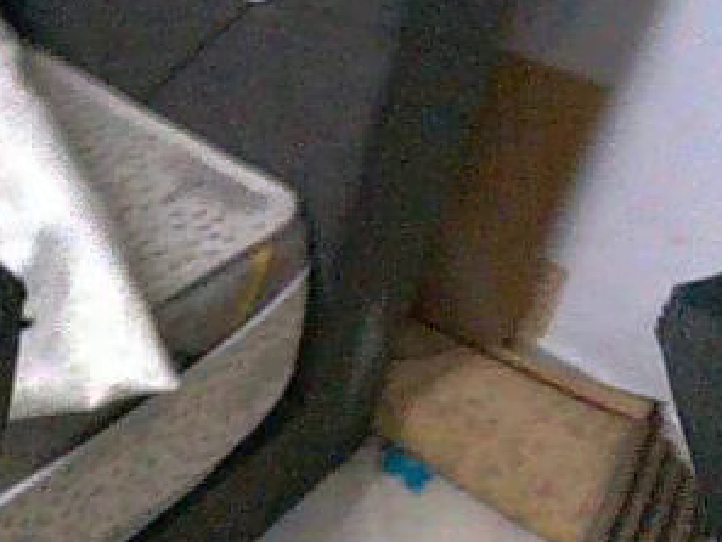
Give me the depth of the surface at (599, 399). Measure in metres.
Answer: 1.172 metres
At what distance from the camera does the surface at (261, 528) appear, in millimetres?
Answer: 1011 millimetres
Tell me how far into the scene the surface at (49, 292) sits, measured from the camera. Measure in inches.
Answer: 21.5 inches
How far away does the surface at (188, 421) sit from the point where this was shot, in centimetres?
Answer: 75.6 centimetres
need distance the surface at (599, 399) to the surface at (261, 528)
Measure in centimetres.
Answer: 42.3 centimetres
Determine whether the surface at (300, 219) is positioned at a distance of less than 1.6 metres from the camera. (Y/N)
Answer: Y
